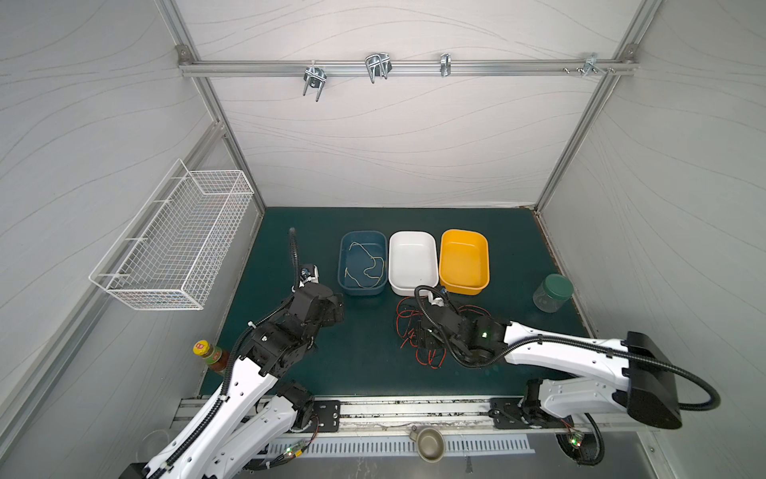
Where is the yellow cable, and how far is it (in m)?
(373, 258), 1.066 m
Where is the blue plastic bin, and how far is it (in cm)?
(362, 260), 106.6 cm
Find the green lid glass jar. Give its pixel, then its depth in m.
(547, 297), 0.882 m
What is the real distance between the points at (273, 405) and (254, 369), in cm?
21.1
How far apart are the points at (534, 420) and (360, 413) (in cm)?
41.9
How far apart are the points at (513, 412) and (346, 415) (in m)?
0.43
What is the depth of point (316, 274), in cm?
67.7
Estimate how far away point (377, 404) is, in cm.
77.4
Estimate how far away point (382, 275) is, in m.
1.01
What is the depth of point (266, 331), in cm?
50.0
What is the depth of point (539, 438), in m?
0.73
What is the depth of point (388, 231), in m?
1.07
